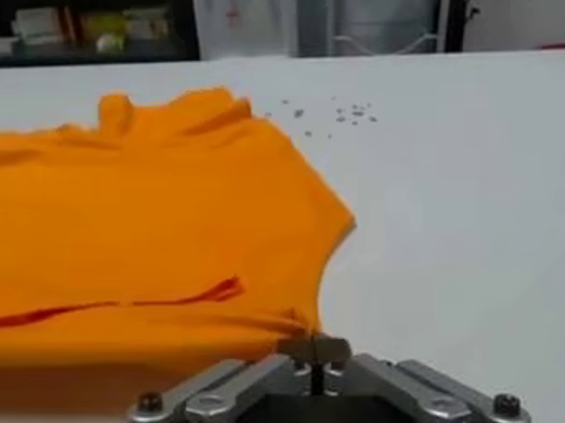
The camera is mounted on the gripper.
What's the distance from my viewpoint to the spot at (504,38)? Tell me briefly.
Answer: Roughly 1.922 m.
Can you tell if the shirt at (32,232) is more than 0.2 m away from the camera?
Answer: yep
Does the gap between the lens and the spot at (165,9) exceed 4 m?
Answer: nope
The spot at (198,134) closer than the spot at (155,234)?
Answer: nope
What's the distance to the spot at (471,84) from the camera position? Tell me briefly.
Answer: 0.549 m or so.
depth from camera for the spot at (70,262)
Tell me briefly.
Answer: 0.348 m from the camera.
